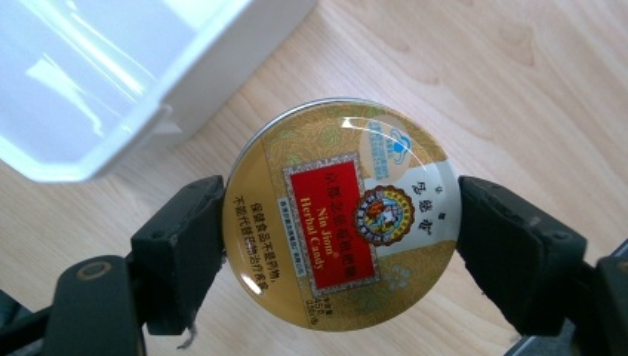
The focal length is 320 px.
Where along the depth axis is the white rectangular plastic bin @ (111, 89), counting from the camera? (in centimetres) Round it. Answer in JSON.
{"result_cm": 23}
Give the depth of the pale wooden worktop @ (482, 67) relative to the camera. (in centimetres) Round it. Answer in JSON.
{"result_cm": 24}
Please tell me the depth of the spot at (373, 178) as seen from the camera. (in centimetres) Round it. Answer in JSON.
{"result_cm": 8}
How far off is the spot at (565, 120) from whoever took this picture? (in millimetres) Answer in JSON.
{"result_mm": 253}
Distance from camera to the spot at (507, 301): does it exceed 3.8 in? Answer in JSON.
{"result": false}
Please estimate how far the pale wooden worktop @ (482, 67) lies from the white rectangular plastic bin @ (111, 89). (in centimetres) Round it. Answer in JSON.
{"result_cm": 28}
